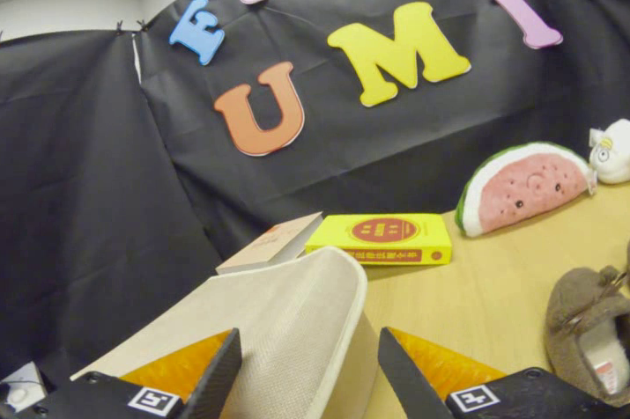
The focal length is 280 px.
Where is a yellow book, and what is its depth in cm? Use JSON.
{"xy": [385, 238], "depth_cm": 48.7}
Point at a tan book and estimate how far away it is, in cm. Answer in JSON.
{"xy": [276, 247], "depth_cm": 55.4}
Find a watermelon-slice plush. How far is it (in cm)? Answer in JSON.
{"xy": [534, 175], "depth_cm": 40.6}
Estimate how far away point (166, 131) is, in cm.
99.4
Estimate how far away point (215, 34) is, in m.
0.858
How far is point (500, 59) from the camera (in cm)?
59.0
